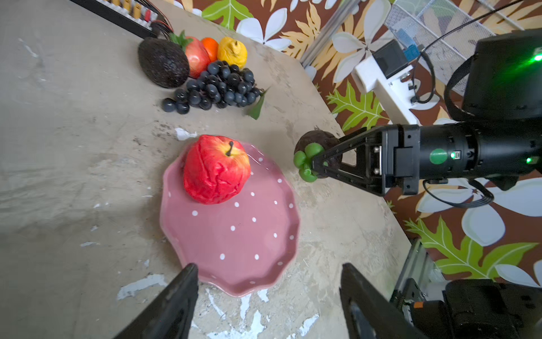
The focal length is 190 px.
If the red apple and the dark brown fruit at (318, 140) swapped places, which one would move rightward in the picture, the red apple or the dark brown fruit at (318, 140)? the red apple
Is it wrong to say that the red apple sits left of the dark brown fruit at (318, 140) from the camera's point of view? no
